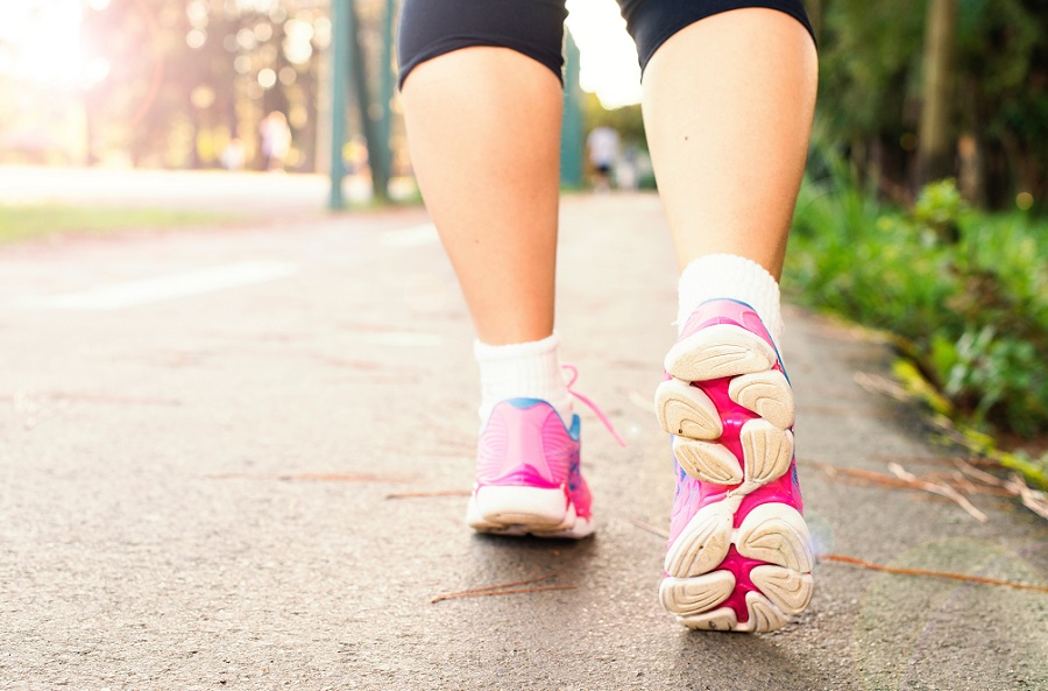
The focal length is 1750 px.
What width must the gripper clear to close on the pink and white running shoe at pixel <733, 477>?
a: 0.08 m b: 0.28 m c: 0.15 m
a: 0.08 m
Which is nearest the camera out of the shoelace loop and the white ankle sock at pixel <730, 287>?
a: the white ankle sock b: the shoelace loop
a: the white ankle sock
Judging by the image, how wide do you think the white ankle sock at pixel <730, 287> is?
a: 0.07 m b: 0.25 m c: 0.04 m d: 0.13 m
a: 0.07 m
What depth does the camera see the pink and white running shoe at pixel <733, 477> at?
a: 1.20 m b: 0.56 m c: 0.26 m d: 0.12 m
a: 1.20 m
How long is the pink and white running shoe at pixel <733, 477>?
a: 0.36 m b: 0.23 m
b: 0.23 m
